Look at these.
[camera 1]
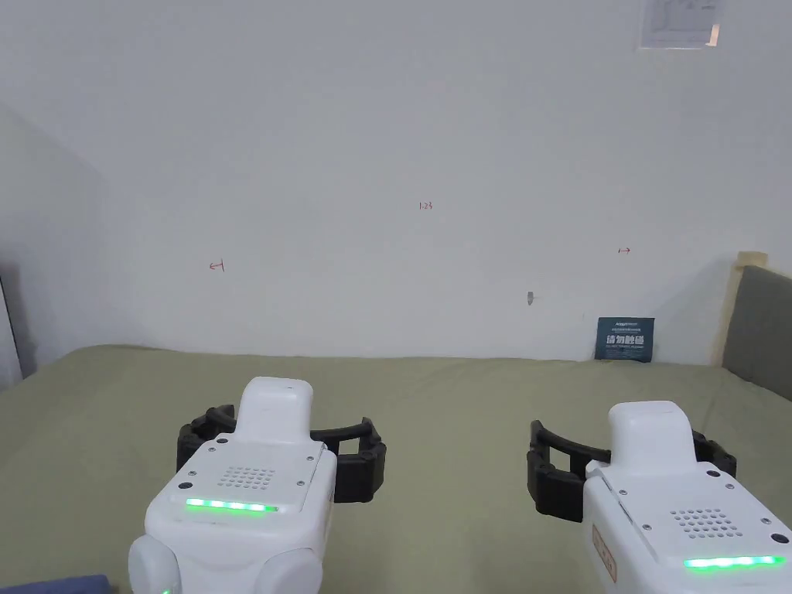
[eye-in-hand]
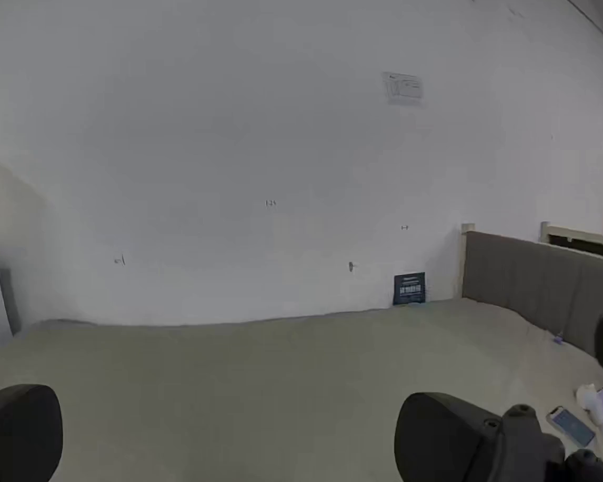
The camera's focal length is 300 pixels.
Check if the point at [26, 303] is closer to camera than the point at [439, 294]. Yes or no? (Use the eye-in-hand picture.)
yes
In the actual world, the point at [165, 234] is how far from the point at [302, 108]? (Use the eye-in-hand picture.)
about 76.4cm
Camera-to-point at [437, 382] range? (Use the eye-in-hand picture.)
about 68.5cm
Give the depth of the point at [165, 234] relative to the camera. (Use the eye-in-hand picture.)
about 109.4cm
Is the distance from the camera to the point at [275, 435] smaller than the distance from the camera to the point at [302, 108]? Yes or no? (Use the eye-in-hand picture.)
yes
